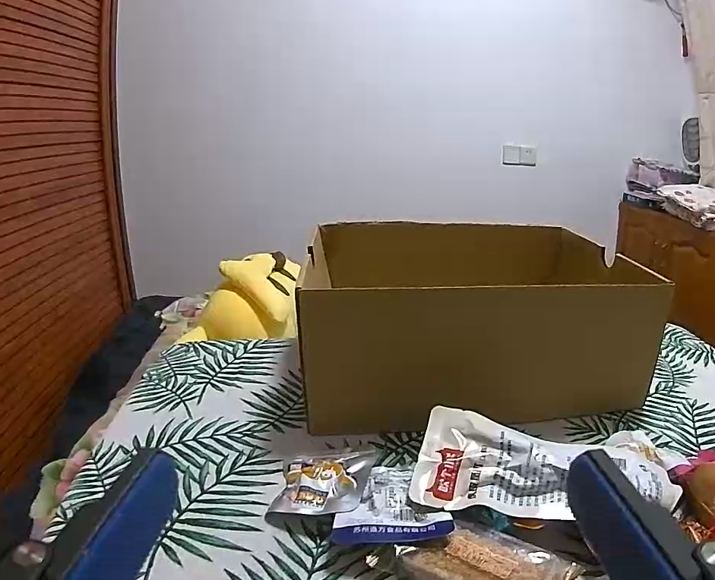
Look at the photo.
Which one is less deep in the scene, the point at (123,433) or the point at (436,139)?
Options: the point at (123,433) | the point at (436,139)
the point at (123,433)
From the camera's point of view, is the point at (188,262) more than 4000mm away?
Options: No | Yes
No
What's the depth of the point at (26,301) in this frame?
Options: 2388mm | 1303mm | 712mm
712mm
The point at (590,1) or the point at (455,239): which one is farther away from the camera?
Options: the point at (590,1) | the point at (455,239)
the point at (590,1)
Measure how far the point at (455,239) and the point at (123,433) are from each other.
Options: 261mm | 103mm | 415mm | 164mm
415mm
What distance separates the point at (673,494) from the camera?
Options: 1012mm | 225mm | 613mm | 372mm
225mm
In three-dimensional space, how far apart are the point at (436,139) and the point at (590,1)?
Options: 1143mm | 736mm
1143mm
